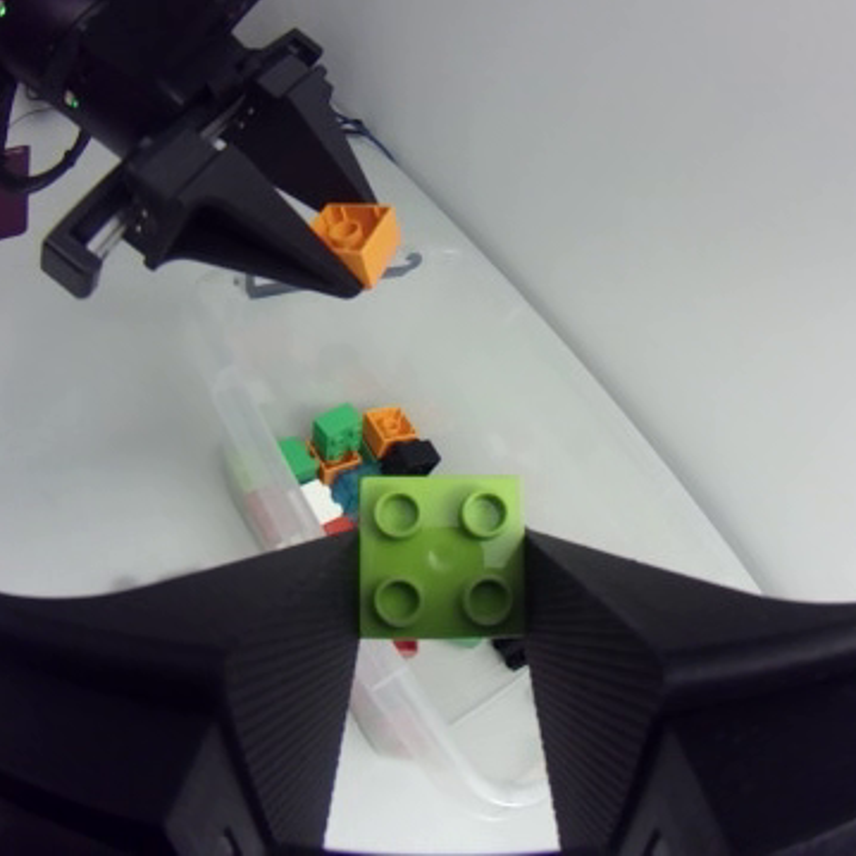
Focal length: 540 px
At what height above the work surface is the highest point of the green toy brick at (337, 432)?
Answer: 59 millimeters
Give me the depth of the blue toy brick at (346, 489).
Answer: 374 millimeters
